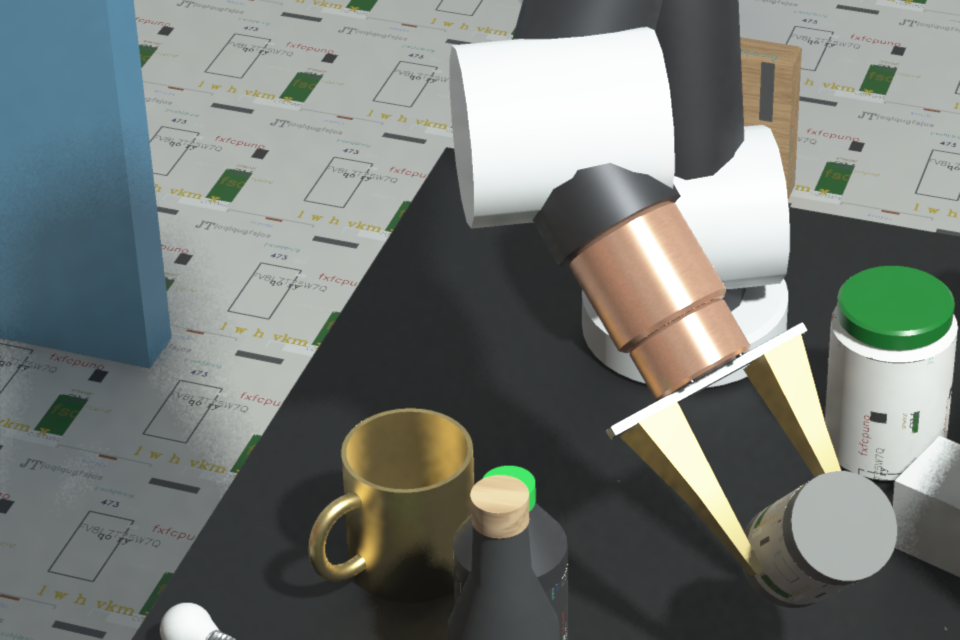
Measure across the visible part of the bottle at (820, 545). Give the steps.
Actual size ≈ 6.0 cm
Opposite edges: (789, 493), (846, 587)
Size in the image = √((846 − 789)² + (587 − 493)²) = 110 px
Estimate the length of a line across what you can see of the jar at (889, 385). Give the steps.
Actual size ≈ 13.7 cm
Opposite edges: (884, 480), (897, 266)
Size in the image = √((897 − 884)² + (480 − 266)²) = 214 px
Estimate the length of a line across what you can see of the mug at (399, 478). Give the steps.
Actual size ≈ 11.7 cm
Opposite edges: (374, 595), (415, 409)
Size in the image = √((415 − 374)² + (595 − 409)²) = 190 px
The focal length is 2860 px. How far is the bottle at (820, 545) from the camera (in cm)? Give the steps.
Depth = focal length × actual size / size in the image = 2860 × 6.0 / 110 = 156.0 cm
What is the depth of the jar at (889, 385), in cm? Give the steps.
Depth = focal length × actual size / size in the image = 2860 × 13.7 / 214 = 183.1 cm
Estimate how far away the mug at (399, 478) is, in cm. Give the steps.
Depth = focal length × actual size / size in the image = 2860 × 11.7 / 190 = 176.1 cm
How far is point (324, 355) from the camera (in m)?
1.95
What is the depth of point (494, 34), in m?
3.81
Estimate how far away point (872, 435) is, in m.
1.80
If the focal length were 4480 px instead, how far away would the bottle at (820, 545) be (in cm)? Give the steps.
Depth = focal length × actual size / size in the image = 4480 × 6.0 / 110 = 244.4 cm
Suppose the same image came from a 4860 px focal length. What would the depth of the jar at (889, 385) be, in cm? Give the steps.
Depth = focal length × actual size / size in the image = 4860 × 13.7 / 214 = 311.1 cm
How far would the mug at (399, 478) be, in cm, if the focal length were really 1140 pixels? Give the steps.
Depth = focal length × actual size / size in the image = 1140 × 11.7 / 190 = 70.2 cm
